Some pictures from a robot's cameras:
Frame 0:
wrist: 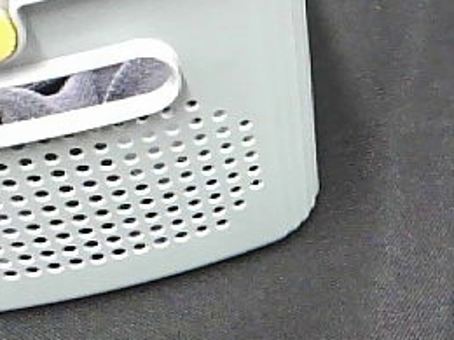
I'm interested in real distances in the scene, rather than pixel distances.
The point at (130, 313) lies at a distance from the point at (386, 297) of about 5.1 inches.
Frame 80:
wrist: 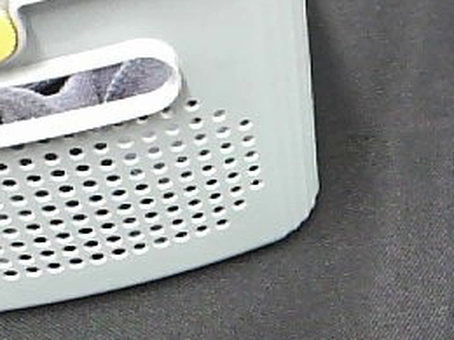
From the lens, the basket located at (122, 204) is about 15.7 inches away.
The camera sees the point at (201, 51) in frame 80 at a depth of 13.5 inches.
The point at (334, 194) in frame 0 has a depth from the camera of 18.6 inches.
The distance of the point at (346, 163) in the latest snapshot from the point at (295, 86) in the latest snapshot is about 4.5 inches.
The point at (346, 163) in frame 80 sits 19.2 inches from the camera.
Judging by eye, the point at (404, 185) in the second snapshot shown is 18.4 inches from the camera.
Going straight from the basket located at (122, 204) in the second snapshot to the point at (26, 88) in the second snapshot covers 2.6 inches.
